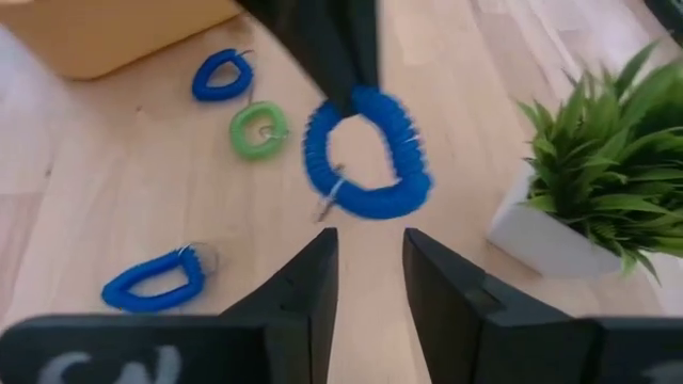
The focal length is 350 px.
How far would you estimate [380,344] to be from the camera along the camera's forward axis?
0.214 meters

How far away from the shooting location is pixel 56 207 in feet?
0.756

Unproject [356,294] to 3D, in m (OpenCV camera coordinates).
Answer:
(0.010, 0.067, 0.226)

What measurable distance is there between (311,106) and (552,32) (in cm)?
29.4

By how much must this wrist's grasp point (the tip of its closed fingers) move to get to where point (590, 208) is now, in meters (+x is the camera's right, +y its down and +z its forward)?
(0.109, -0.011, 0.056)

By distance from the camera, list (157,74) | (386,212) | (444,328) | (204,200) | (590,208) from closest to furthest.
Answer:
(444,328)
(386,212)
(590,208)
(204,200)
(157,74)

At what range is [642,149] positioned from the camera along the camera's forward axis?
0.484 feet

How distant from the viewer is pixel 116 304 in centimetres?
20.0

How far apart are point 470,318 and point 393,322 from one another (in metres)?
0.168

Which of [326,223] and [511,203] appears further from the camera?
[326,223]

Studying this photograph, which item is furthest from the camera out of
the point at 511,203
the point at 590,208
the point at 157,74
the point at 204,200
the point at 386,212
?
the point at 157,74

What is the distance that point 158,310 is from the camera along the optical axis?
0.664 feet

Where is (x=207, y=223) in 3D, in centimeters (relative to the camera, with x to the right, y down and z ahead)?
(-9.1, 2.1, 23.7)

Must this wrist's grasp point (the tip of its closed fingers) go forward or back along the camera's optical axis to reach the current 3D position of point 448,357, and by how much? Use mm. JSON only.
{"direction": "back", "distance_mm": 35}

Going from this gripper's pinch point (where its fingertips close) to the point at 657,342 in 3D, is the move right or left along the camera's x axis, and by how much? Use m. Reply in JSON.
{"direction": "right", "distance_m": 0.021}

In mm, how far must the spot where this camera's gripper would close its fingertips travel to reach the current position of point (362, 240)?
136

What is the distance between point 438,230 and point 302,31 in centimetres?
18.5

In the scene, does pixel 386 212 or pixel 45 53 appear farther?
pixel 45 53

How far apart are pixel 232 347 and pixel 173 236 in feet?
0.722

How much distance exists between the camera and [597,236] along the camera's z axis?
170 millimetres

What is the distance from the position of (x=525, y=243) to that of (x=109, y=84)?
33.7cm

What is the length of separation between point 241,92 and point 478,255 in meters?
0.228

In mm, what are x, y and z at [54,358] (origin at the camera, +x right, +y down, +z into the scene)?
(-30, 17, 36)

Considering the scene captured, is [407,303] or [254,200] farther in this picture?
[254,200]

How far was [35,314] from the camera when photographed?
0.655 feet

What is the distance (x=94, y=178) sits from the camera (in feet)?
0.797

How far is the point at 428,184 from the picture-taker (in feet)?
0.349
